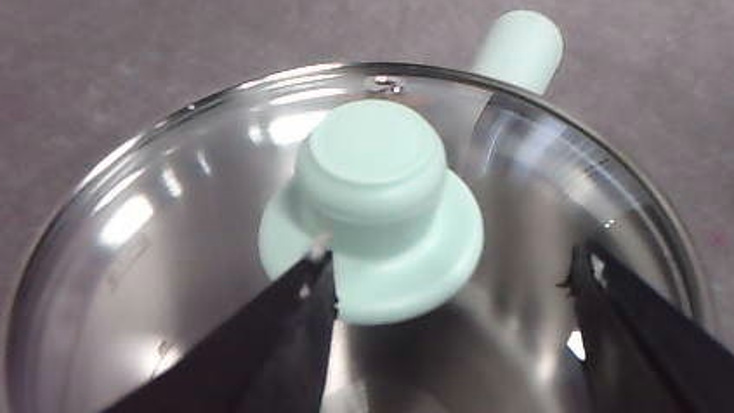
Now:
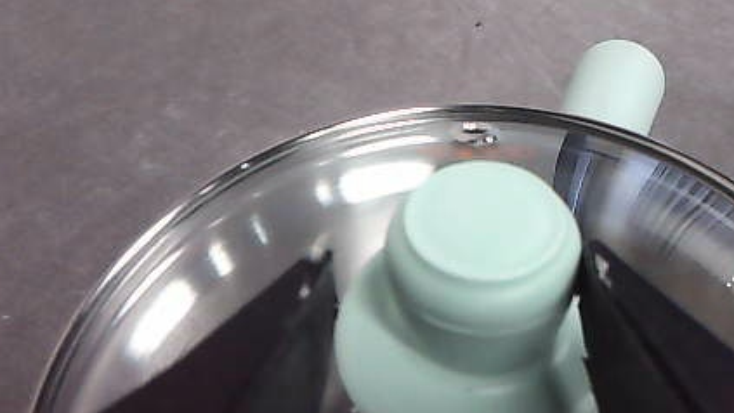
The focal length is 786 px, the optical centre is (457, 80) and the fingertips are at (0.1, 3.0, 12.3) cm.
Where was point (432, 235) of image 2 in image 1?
[330, 151]
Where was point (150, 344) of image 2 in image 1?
[115, 241]
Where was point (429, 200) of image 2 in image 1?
[328, 126]
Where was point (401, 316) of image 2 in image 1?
[311, 215]
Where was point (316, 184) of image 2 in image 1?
[250, 127]
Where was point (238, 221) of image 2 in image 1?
[186, 153]
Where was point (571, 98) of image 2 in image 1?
[480, 59]
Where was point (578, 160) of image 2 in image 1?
[471, 109]
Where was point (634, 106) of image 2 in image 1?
[533, 67]
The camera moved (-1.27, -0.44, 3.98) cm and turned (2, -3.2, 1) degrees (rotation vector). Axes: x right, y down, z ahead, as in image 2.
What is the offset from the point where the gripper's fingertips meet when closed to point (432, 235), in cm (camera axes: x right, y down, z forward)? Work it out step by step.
In image 1: (330, 151)
Lens distortion: small
Corrected for the turn = (330, 151) rotated by (-2, 3.2, -1) degrees = (376, 180)
Shift in x = 376 − 432 = -56 px
Pixels from centre = 376 − 457 = -81 px
Depth = (focal length × move right − pixels from centre × move ahead) / shift = (786 × (-1.27) − (-81) × 3.98) / (-56) = (-998.22 − (-322.38)) / (-56) = -675.84 / (-56) = 12.1 cm
Right of the camera = (x − centre x) × depth / focal length = (432 − 457) × 12.1 / 786 = -0.4 cm
Down from the camera = (y − centre y) × depth / focal length = (235 − 80) × 12.1 / 786 = 2.4 cm
Offset = (right, down, depth) − fingertips = (-0.4, 2.4, 12.1) − (0.1, 3.0, 12.3) = (-0.5, -0.6, -0.2) cm
If I closed now, would that point be between the fingertips? yes
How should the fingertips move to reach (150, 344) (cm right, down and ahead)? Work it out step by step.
In image 1: (115, 241)
Lens distortion: small
Corrected for the turn = (115, 241) rotated by (-2, 3.2, -1) degrees = (167, 271)
Shift in y = 271 − 344 = -73 px
Pixels from centre = 271 − 80 = 191 px
Depth = (focal length × move down − pixels from centre × move ahead) / shift = (786 × (-0.44) − 191 × 3.98) / (-73) = (-345.84 − 760.18) / (-73) = -1106.02 / (-73) = 15.2 cm
Right of the camera = (x − centre x) × depth / focal length = (150 − 457) × 15.2 / 786 = -5.9 cm
Down from the camera = (y − centre y) × depth / focal length = (344 − 80) × 15.2 / 786 = 5.1 cm
Offset = (right, down, depth) − fingertips = (-5.9, 5.1, 15.2) − (0.1, 3.0, 12.3) = (-6.0, 2.1, 2.9) cm
If I closed now, would that point be between the fingertips? no
